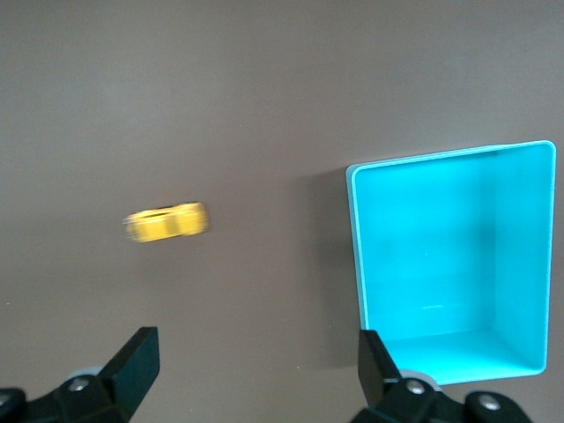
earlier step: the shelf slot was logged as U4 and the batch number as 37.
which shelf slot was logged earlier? the shelf slot logged was U4.
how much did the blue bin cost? can't tell from the photo
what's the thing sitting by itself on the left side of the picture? it's a small yellow toy car.
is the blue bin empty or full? the blue bin looks empty.
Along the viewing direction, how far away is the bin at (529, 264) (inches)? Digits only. 18.3
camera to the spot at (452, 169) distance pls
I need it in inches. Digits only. 19.9
